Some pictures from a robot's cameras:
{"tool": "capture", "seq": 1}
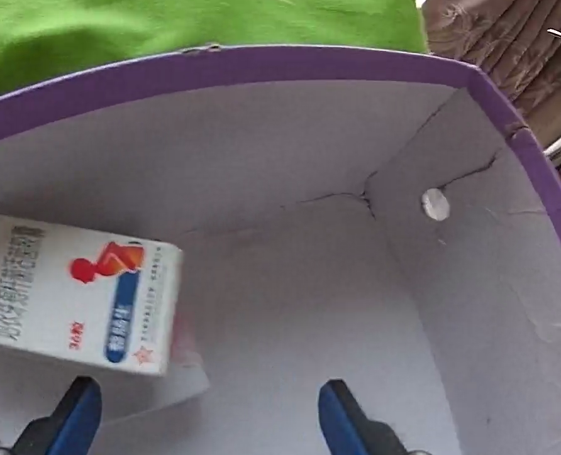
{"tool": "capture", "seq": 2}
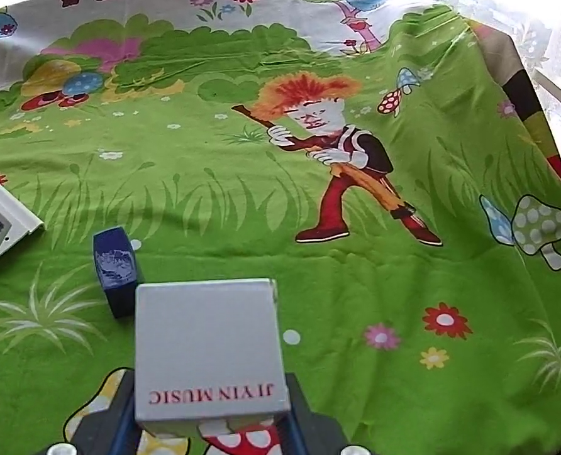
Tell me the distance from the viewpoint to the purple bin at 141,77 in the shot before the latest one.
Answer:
9.3cm
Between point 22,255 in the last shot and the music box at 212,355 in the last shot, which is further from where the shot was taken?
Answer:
point 22,255 in the last shot
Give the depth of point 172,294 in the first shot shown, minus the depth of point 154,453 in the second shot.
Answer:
-4.5cm
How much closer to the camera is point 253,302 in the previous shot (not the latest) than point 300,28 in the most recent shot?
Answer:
29.3cm
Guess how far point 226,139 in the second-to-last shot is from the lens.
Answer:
13.5cm
